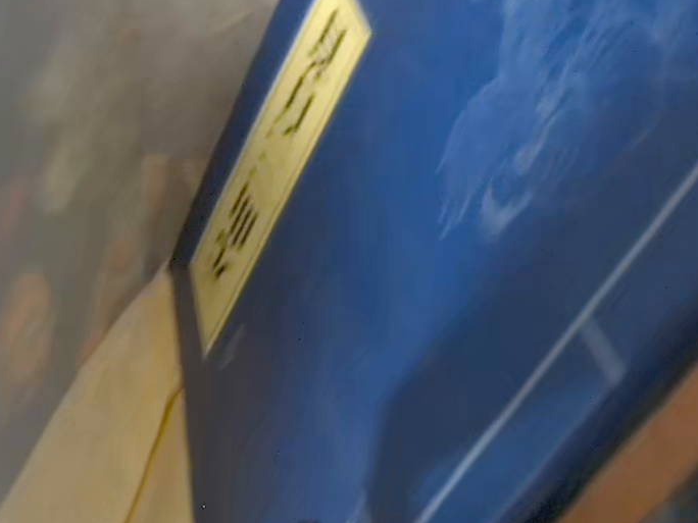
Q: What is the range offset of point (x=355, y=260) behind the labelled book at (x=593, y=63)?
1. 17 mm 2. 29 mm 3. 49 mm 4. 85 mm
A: 3. 49 mm
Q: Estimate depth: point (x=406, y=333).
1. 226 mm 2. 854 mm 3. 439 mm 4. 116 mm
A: 4. 116 mm
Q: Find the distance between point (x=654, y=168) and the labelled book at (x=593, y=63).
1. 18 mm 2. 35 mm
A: 1. 18 mm
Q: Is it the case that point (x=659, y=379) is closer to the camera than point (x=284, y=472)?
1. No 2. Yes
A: 2. Yes
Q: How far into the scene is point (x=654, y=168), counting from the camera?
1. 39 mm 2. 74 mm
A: 2. 74 mm
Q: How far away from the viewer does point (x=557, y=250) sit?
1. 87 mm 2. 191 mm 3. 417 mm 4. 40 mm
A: 1. 87 mm
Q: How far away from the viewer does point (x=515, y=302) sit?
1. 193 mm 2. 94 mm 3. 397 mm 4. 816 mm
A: 2. 94 mm
